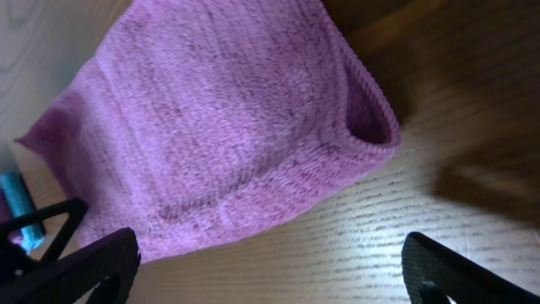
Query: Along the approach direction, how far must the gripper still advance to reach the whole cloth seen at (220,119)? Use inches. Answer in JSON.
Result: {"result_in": 3}
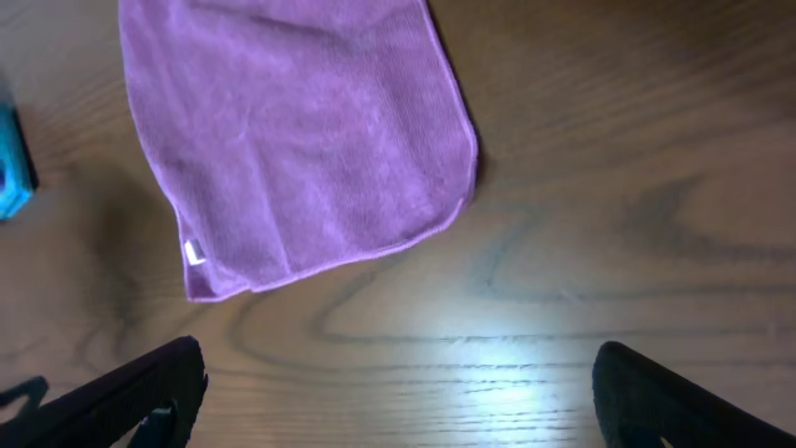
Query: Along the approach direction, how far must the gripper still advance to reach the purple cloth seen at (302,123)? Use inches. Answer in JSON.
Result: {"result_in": 9}
